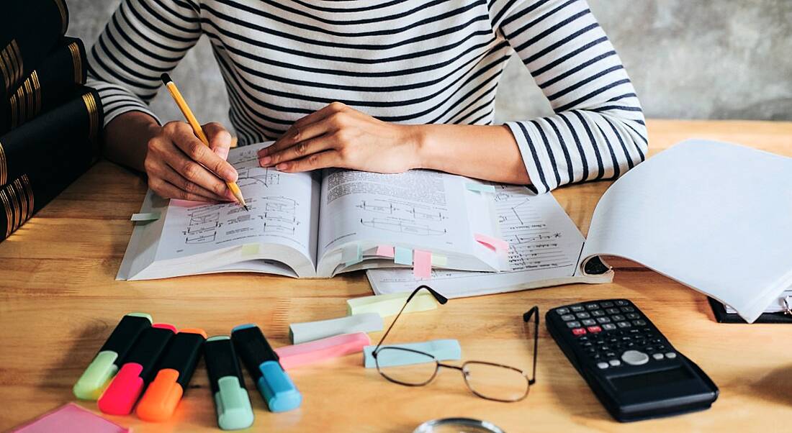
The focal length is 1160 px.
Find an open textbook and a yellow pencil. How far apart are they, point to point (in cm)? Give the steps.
Open textbook: at (314, 226), depth ≈ 114.2 cm
Yellow pencil: at (198, 129), depth ≈ 121.6 cm
Difference across the image ≈ 16.1 cm
Depth difference = 121.6 − 114.2 = 7.4 cm
Distance = √(difference across the image² + depth difference²) = √(16.1² + 7.4²) = 17.7 cm
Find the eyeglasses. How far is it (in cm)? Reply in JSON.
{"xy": [469, 370], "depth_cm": 96.6}
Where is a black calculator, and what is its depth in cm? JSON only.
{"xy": [628, 361], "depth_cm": 94.8}
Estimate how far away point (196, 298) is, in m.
1.060
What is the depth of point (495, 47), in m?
1.437
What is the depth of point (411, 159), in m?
1.237
